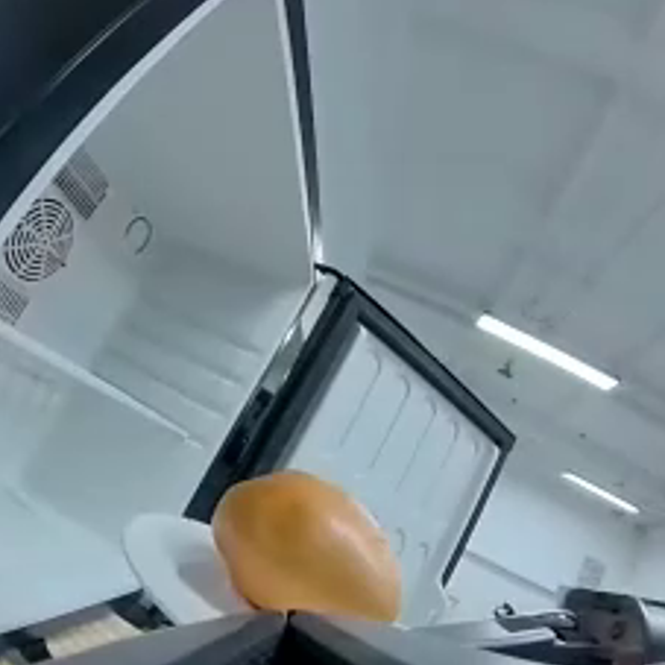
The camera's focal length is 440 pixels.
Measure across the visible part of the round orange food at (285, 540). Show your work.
Real span ≈ 8.5 cm
Edge pixels: (213, 533), (391, 551)
Span in pixels = sqrt((391 - 213)^2 + (551 - 533)^2) = 179 px
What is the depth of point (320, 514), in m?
0.20
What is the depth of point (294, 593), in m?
0.18
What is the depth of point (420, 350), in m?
0.60
